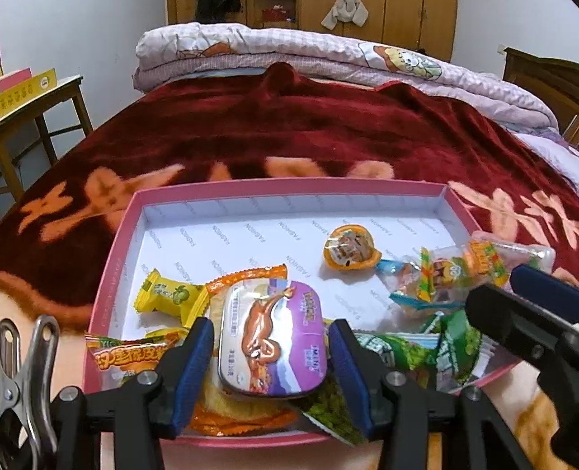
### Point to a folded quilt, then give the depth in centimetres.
<326, 58>, 78.9 cm

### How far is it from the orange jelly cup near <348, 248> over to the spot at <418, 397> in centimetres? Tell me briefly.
~12.7 cm

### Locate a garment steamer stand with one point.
I can't find the garment steamer stand in this picture.

